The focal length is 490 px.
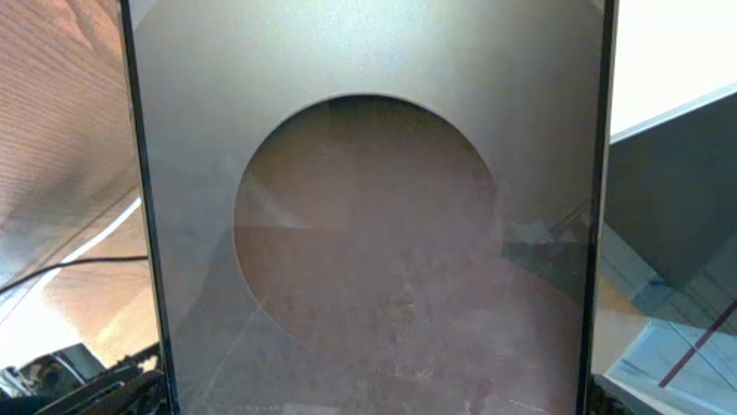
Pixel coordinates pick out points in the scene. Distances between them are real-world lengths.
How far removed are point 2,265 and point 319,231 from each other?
0.526m

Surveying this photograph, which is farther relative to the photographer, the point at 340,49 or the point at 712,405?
the point at 712,405

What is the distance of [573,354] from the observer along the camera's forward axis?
0.086 meters

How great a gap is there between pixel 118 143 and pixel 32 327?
35.6 cm

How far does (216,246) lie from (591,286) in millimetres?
67

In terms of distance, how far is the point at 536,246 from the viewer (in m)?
0.084

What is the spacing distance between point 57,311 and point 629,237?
996 mm

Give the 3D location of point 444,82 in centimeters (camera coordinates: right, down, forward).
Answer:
(1.2, -2.0, 8.0)

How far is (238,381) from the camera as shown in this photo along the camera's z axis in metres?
0.090

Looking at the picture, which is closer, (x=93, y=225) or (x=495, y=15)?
(x=495, y=15)

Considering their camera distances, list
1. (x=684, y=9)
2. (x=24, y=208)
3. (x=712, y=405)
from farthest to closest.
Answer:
1. (x=712, y=405)
2. (x=24, y=208)
3. (x=684, y=9)

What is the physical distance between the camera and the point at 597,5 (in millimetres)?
77

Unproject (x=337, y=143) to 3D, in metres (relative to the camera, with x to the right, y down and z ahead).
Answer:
(-0.005, -0.011, 0.083)

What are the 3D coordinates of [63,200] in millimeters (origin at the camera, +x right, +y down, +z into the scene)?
(-294, -7, 470)

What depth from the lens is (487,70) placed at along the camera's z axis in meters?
0.079

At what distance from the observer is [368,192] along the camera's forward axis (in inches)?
3.29

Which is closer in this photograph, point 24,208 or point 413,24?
point 413,24

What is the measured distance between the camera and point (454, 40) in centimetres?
7.9

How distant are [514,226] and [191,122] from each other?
5.8 centimetres

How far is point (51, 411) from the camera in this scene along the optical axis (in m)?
0.362

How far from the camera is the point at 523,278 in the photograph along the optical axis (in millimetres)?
85

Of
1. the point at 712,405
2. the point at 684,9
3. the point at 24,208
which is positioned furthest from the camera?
the point at 712,405
